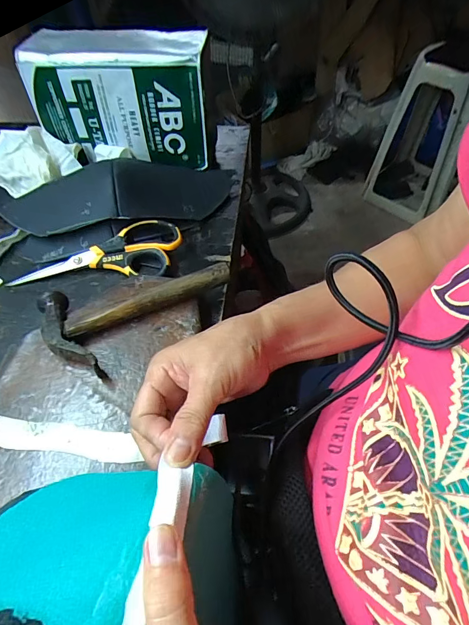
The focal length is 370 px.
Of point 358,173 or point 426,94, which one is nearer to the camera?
point 426,94

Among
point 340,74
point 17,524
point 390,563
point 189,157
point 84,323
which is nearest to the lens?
point 390,563

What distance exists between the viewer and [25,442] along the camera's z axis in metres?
0.294

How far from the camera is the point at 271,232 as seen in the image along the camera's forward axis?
59.85 inches

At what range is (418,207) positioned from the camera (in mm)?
1511

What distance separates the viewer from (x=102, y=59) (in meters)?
0.455

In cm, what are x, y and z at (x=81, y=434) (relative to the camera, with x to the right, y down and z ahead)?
(-12.2, 9.8, 29.8)

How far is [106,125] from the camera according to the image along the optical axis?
50.5 centimetres

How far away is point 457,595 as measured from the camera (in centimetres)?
15.8

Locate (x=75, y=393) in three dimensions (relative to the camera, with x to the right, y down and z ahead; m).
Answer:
(-0.137, 0.070, 0.321)

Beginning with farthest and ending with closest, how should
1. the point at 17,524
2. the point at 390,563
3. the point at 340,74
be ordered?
the point at 340,74, the point at 17,524, the point at 390,563

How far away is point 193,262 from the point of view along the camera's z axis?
1.444ft

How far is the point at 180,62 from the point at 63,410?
0.418 meters

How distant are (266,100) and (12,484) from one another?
152.4cm

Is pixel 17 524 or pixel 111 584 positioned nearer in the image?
pixel 111 584

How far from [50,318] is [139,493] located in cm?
20.8

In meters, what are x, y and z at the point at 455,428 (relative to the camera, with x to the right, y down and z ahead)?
(0.102, 0.054, 0.172)

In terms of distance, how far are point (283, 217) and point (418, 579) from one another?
148.3 cm

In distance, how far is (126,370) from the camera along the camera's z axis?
33.4 centimetres

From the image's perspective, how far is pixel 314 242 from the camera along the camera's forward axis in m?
1.500

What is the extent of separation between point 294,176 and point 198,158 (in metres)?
1.316

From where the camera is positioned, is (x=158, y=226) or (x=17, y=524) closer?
(x=17, y=524)

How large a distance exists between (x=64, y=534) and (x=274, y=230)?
1417 millimetres
